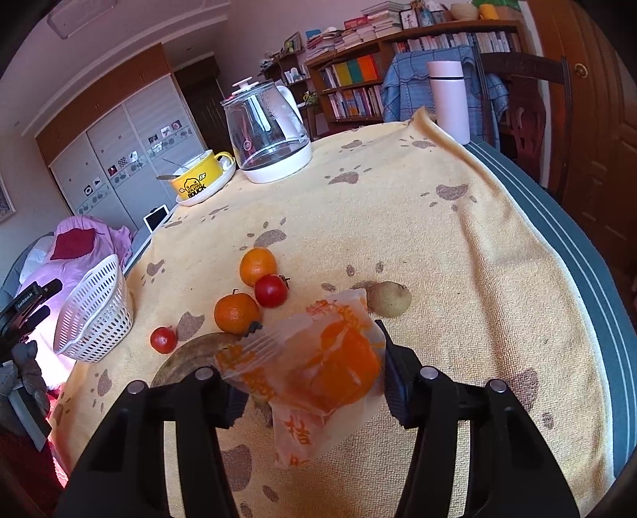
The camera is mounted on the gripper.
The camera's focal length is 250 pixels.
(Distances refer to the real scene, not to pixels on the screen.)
What distance separates point 180,334 from point 235,183?
381 millimeters
Please verify whether the lens is less than 430 millimeters from point 444,157. (Y/N)
Y
Tell me whether point 394,456 is closer to the camera than point 209,224. (Y/N)
Y
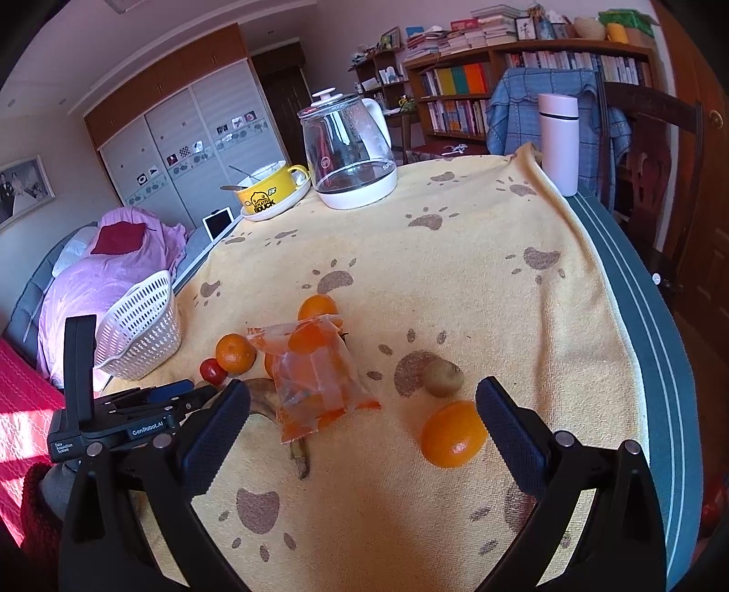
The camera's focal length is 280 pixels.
What distance separates point 444,341 from point 162,132?
4052 millimeters
Please verify whether the lens is less than 480 millimeters from point 298,273. (Y/N)
Y
Tell me whether point 162,132 is closer to the camera than point 444,341. (Y/N)
N
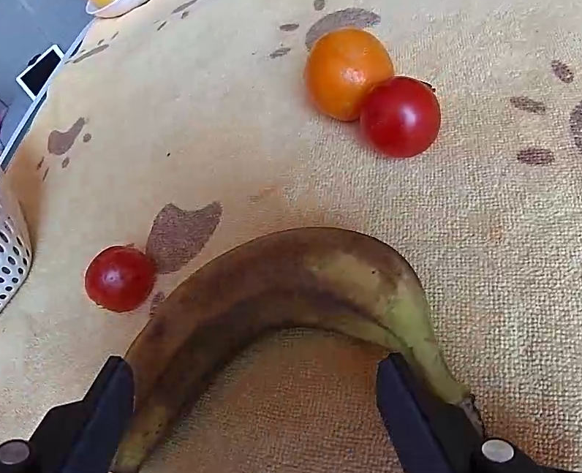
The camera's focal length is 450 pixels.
What distance separates point 81,77 from point 4,79?
3491 millimeters
Please verify whether the lens is less than 600 millimeters from point 81,77. (Y/N)
Y
Tell me whether point 4,79 is closer to the camera than point 278,430. (Y/N)
N
